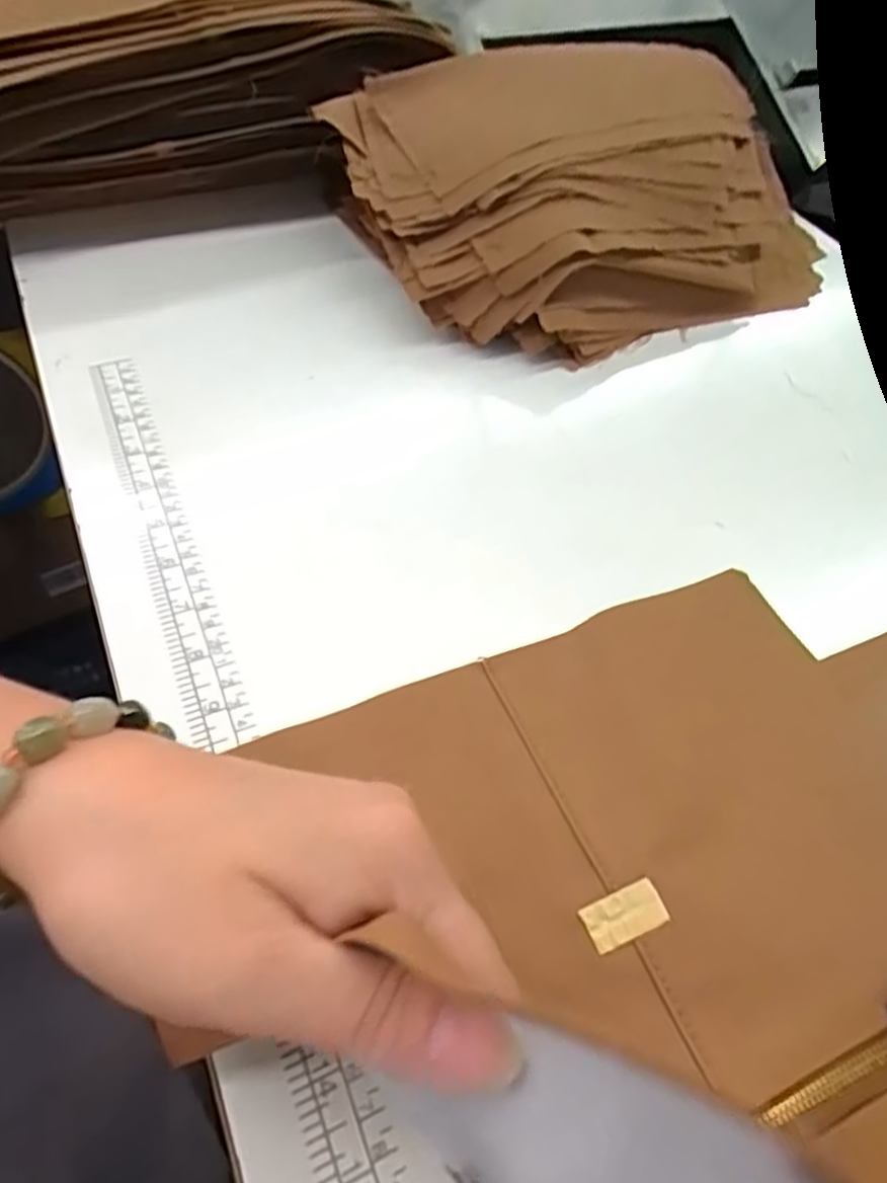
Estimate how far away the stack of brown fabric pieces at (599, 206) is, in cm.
45.0
